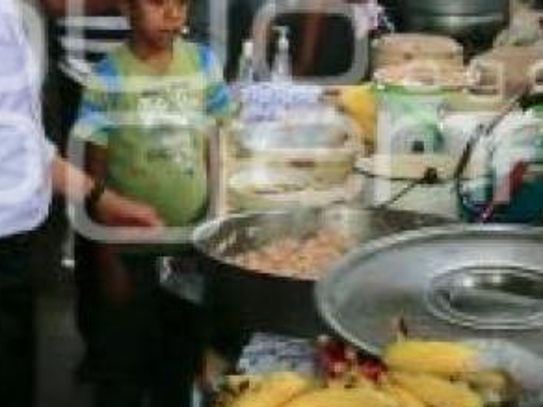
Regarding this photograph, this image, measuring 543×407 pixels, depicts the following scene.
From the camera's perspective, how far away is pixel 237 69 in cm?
522

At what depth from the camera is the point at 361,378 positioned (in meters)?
2.41

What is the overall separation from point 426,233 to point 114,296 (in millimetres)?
1763

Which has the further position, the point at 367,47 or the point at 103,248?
the point at 367,47

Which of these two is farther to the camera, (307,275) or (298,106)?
(298,106)

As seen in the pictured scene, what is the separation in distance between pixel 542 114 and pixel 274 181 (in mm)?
761

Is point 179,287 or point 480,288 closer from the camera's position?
point 480,288

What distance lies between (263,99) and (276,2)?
4.18 feet

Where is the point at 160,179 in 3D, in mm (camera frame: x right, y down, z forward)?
(-301, -68, 4059)

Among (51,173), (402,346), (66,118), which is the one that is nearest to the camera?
(402,346)

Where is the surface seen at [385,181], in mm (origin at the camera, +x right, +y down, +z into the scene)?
(290, -56, 3701)

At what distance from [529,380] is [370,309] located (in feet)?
1.22

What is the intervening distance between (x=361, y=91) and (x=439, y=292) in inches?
73.9

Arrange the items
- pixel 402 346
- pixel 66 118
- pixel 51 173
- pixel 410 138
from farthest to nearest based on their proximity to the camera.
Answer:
pixel 66 118
pixel 410 138
pixel 51 173
pixel 402 346

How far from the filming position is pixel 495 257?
2.80 meters

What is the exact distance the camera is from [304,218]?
3.19 m

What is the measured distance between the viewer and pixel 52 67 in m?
5.00

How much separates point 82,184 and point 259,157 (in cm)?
71

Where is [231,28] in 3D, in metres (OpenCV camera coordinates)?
(-0.14, -0.61, 5.12)

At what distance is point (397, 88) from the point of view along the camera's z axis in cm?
411

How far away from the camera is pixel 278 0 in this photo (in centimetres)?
568

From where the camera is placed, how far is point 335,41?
5879 millimetres

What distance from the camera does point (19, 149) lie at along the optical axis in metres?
2.86
